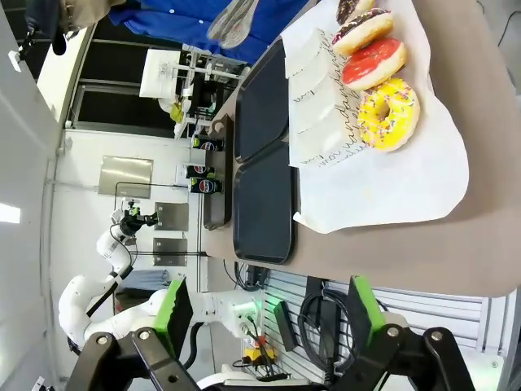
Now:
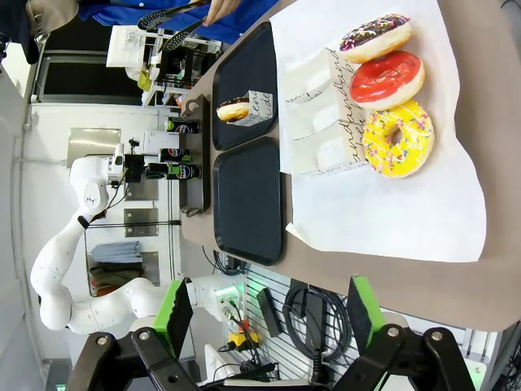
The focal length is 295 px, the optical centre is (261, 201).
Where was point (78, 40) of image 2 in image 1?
[113, 71]
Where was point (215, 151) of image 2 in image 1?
[236, 164]
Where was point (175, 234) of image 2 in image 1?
[203, 265]
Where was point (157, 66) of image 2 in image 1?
[189, 98]
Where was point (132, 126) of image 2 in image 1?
[164, 158]
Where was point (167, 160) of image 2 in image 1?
[192, 176]
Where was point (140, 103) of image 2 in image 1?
[172, 136]
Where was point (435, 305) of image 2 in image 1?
[437, 277]
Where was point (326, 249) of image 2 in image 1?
[329, 231]
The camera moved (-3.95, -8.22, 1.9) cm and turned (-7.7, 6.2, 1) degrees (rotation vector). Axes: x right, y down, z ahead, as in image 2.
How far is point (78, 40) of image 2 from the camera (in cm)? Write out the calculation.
In image 1: (113, 71)
Lens distortion: too large to triangulate
Depth ≈ 313.5 cm
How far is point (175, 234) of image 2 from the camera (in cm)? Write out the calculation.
In image 1: (203, 265)
Lens distortion: small
With the camera's turn undone = (203, 265) rotated by (7.7, -6.2, -1) degrees = (171, 227)
Shift in y = 227 - 234 = -7 px, too small to triangulate
Depth ≈ 403.2 cm
